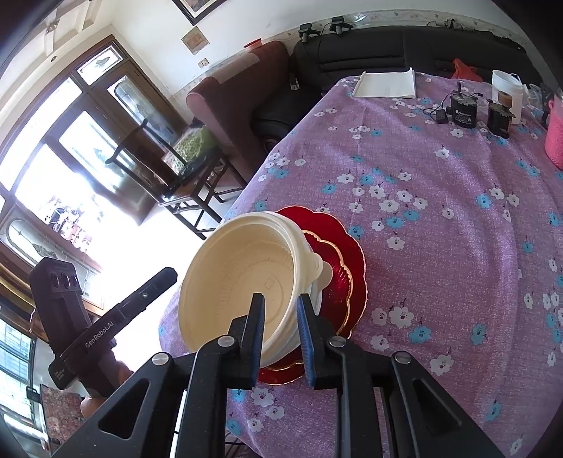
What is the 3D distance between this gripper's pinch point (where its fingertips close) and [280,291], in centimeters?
5.4

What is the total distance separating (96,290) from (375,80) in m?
3.479

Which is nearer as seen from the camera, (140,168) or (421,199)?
(421,199)

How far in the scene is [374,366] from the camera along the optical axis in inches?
2.57

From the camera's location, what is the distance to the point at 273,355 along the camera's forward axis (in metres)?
0.130

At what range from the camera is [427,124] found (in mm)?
295

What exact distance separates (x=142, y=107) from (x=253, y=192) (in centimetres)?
306.2

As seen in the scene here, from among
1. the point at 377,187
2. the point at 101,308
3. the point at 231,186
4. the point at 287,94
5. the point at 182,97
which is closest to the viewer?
the point at 377,187

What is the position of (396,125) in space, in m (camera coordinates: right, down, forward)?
(0.229, -0.229, 0.327)

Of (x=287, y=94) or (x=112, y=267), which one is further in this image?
(x=112, y=267)

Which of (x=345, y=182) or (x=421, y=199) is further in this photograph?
(x=345, y=182)

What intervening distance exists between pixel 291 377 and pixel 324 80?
5.257 feet

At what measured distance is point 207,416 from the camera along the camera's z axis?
0.042 metres

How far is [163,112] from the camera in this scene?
237.0cm

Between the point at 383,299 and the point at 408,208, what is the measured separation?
0.409 feet

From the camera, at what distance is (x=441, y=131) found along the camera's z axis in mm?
272

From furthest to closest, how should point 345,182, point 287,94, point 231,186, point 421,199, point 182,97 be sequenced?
point 182,97 > point 231,186 > point 287,94 > point 345,182 > point 421,199

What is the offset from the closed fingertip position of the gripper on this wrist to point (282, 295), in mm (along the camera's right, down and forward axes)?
(3, 7, 50)

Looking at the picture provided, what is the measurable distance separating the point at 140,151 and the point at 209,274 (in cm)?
144.4

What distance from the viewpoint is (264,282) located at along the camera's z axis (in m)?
0.198

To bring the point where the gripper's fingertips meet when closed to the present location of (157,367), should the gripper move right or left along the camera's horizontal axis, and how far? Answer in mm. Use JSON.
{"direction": "left", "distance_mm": 44}

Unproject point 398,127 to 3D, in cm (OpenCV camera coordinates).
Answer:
(22.9, -21.9, 32.0)

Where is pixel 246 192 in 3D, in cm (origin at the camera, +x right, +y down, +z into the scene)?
(-5.8, -9.4, 39.3)

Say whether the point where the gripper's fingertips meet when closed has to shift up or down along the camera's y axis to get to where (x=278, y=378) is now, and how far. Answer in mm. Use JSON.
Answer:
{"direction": "down", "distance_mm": 88}

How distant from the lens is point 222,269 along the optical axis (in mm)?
220

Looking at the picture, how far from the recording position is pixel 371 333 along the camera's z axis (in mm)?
190

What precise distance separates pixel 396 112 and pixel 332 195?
0.892 ft
